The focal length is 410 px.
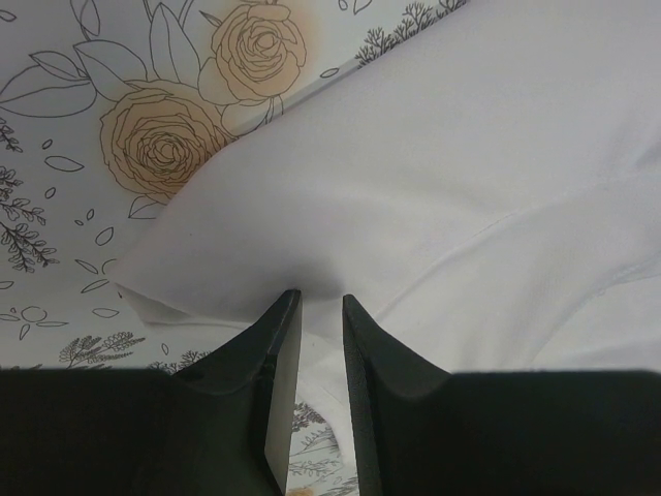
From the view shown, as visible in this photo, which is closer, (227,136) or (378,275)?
(227,136)

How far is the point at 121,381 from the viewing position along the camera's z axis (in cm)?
3.3

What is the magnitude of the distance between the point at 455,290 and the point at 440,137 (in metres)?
0.082

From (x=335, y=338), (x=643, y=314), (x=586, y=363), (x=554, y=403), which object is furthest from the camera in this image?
(x=586, y=363)

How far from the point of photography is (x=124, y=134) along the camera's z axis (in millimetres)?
120

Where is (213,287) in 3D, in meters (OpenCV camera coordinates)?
(-0.043, 0.014, 0.159)

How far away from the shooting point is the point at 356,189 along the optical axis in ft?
0.488

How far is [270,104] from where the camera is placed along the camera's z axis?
126mm

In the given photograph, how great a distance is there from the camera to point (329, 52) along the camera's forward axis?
0.121 m

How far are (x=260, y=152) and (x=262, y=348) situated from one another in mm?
67

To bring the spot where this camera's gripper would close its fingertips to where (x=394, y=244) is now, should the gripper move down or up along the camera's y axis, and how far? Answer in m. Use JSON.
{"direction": "up", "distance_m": 0.021}

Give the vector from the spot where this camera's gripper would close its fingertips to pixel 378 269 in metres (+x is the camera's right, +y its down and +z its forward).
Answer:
(0.026, -0.010, 0.026)

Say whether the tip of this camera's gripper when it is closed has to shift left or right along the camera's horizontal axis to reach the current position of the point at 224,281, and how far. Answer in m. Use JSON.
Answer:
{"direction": "left", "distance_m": 0.037}

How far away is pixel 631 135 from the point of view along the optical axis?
0.546 ft

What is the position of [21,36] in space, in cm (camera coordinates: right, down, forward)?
(-7.5, -5.4, 10.0)

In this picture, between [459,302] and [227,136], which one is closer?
[227,136]

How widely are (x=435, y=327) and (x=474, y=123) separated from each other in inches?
4.12

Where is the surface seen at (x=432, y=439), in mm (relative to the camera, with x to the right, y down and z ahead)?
(10, 17, 37)

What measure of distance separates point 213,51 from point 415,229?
10.0cm

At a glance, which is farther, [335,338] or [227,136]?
[335,338]

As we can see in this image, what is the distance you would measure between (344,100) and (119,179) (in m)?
0.076

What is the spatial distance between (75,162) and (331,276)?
0.328ft

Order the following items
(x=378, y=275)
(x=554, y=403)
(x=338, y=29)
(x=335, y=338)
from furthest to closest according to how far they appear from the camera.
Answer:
(x=335, y=338) → (x=378, y=275) → (x=338, y=29) → (x=554, y=403)

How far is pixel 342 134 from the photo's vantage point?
0.440 feet

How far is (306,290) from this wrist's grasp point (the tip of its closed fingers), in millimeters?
23

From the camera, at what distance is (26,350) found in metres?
0.159

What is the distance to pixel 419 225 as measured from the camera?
0.167 metres
